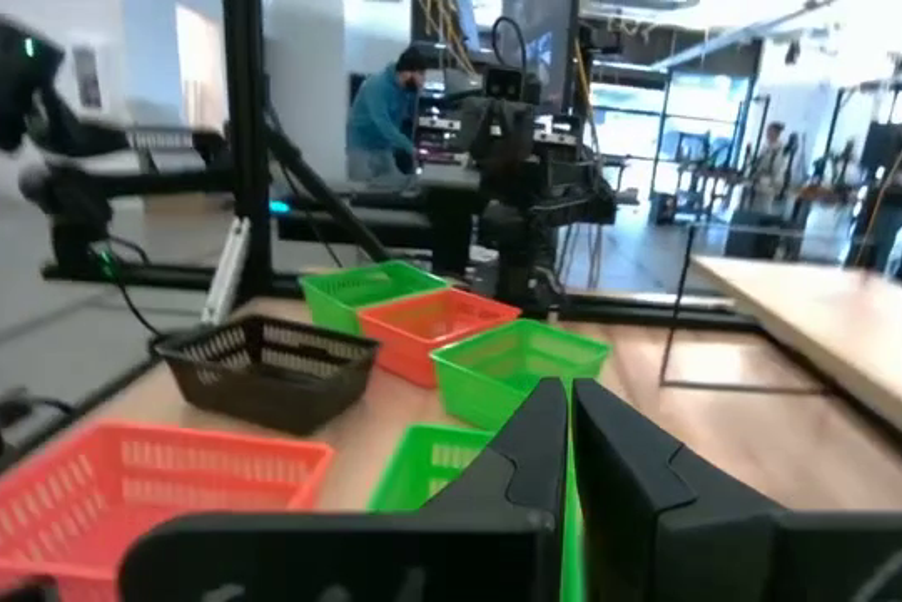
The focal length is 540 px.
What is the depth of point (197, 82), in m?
3.827
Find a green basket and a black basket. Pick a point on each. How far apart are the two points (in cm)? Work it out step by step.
Green basket: pixel (353, 290), depth ≈ 68.0 cm
Black basket: pixel (264, 353), depth ≈ 54.2 cm
Difference across the image ≈ 8.1 cm
Depth difference = 68.0 - 54.2 = 13.8 cm
Total distance = sqrt(difference across the image^2 + depth difference^2) = sqrt(8.1^2 + 13.8^2) = 16.0 cm
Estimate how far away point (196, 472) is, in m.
0.330
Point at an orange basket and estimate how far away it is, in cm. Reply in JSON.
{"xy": [127, 475], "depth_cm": 33.2}
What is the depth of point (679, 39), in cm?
368.4
